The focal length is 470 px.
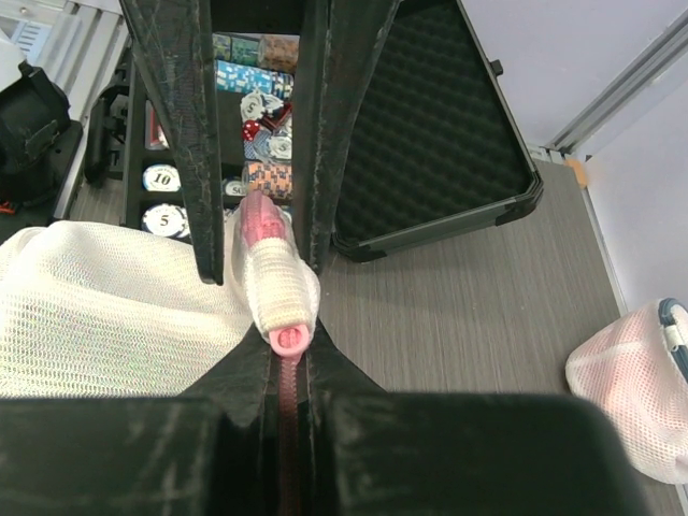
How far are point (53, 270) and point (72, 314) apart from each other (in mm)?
16

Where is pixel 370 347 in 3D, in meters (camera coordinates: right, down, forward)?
(0.027, 0.098, 0.513)

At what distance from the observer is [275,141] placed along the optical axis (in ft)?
1.761

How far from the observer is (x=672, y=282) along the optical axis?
0.640 metres

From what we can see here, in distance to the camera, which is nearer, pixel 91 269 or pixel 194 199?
pixel 194 199

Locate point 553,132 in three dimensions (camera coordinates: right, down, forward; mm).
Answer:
(359, -217, 841)

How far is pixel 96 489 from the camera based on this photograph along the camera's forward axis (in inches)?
1.14

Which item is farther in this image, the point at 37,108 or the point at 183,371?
the point at 37,108

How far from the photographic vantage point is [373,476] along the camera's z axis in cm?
3.1

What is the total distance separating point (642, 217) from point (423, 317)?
378mm

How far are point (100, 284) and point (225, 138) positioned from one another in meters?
0.403

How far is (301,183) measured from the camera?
0.381 feet

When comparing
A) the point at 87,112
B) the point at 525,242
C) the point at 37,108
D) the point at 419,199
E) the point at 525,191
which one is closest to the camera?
the point at 37,108

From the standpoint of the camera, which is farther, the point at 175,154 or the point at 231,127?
the point at 231,127

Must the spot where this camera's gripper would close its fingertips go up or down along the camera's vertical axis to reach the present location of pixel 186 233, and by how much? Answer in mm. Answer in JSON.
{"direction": "up", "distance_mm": 44}

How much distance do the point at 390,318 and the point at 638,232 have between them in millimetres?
410

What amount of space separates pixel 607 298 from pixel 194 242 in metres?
0.694

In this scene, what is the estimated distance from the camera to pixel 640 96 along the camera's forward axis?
2.387 ft

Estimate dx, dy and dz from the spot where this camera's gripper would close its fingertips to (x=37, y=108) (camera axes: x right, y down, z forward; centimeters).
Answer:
(-23.9, -14.5, 21.6)

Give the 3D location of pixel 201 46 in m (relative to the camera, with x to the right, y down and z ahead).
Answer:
(-0.028, -0.041, 0.089)

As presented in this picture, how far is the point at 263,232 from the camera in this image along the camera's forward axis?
0.391 ft

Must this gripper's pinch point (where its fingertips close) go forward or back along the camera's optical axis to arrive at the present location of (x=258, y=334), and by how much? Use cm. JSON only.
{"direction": "back", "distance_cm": 3.5}

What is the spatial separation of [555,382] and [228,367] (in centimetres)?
56.7

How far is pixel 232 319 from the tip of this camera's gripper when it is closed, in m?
0.020

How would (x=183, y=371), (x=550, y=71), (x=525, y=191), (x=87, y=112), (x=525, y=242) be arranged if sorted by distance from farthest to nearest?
(x=550, y=71), (x=525, y=242), (x=87, y=112), (x=525, y=191), (x=183, y=371)

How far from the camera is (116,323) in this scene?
0.136m

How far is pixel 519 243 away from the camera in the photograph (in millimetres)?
669
